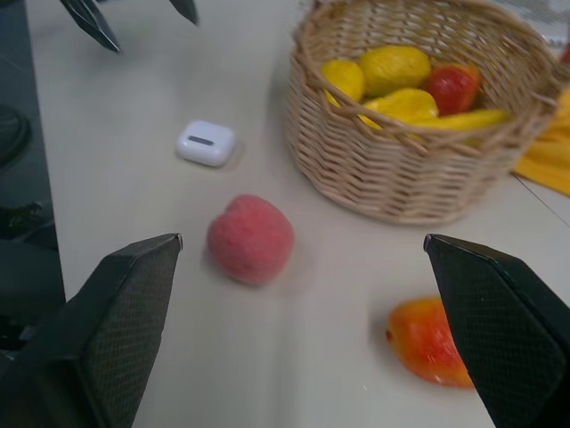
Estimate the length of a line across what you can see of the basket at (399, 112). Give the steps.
Physical span ≈ 17.9 cm
Edge pixels: (288, 112), (552, 112)
Span in pixels = 552 - 288 = 264 px
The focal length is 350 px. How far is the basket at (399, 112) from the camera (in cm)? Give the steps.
Distance = focal length · physical span / span in pixels = 350 · 17.9 / 264 = 23.7 cm
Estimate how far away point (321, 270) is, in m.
0.266
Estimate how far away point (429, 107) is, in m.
0.290
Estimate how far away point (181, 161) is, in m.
0.330
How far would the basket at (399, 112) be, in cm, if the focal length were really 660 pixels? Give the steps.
Distance = focal length · physical span / span in pixels = 660 · 17.9 / 264 = 44.7 cm
